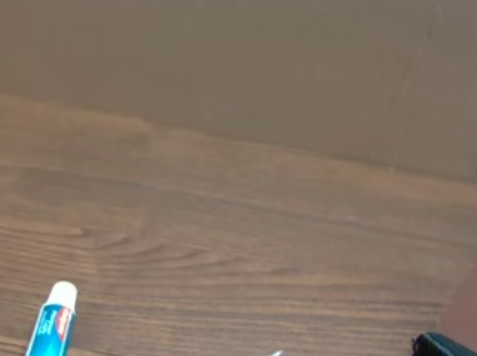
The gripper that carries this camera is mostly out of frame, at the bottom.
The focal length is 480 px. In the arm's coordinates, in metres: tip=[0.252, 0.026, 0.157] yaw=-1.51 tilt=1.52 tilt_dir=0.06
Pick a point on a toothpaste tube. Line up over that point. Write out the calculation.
Toothpaste tube: pixel (45, 353)
Spot straight below the gripper: below the picture
Gap right in the picture: about -0.045 m
Gap up in the picture: about 0.119 m
Picture right, in the arm's axes = (cos(yaw), sin(yaw)) = (cos(-1.51), sin(-1.51)) = (0.061, -0.998)
Picture up, in the arm's axes = (-sin(yaw), cos(yaw)) = (0.998, 0.061)
Move = gap right * picture right + gap up * picture up = -0.045 * (0.061, -0.998) + 0.119 * (0.998, 0.061) = (0.116, 0.052) m
Target = tip + move = (0.252, 0.026) + (0.116, 0.052) = (0.368, 0.078) m
Length of the move = sqrt(0.116^2 + 0.052^2) = 0.127 m
Lined up before the move (within 0.02 m)? 0.127 >= 0.02, so no
